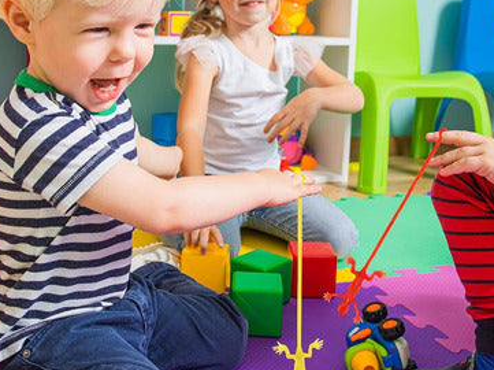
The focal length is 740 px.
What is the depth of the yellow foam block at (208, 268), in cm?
119.3
